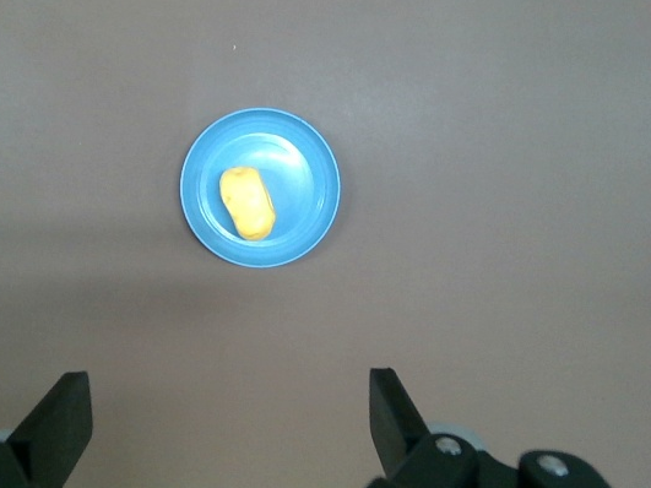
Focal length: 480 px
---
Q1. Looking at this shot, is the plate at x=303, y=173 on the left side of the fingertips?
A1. Nope

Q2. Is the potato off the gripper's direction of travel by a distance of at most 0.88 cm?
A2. Nope

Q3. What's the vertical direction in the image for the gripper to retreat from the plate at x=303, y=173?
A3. Down

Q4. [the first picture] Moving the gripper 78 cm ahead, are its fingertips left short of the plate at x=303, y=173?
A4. Nope

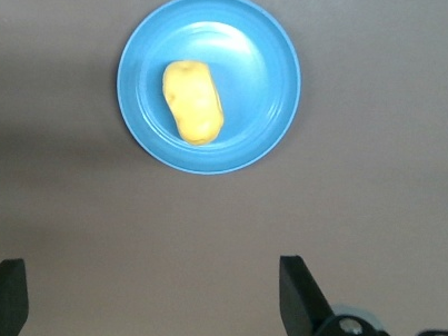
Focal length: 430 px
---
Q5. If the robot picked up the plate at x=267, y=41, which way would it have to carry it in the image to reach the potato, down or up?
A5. Down

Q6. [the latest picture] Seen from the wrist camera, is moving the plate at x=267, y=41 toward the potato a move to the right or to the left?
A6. Left

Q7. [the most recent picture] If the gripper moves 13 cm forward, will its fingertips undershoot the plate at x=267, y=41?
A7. Yep

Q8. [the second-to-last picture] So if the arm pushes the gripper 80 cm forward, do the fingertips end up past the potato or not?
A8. Yep

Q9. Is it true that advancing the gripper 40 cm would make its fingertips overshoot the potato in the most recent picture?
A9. Yep

